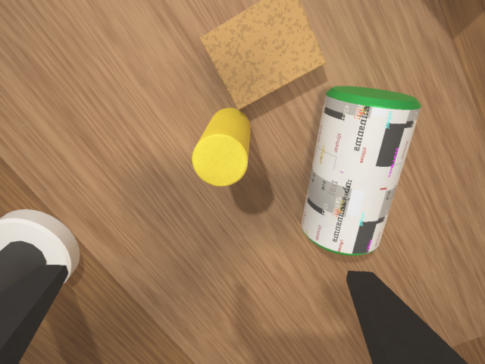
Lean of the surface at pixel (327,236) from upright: 57°
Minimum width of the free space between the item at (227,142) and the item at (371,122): 5.2 cm
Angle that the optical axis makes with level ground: 66°
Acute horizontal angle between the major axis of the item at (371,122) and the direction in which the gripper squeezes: 86°
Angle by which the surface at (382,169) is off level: 14°
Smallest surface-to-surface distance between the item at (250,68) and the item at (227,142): 0.4 cm
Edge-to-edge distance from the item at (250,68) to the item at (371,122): 1.8 cm
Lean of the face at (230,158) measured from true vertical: 90°
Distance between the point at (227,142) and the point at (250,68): 7.4 cm
